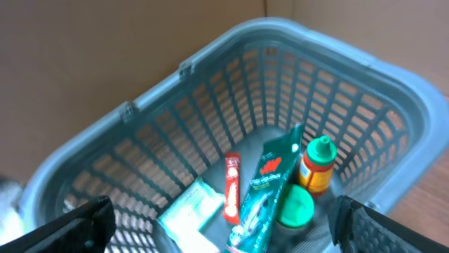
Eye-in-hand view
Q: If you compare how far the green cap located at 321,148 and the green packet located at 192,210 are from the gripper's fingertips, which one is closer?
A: green cap
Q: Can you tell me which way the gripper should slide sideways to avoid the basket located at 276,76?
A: left
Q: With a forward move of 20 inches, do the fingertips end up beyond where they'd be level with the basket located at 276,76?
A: yes
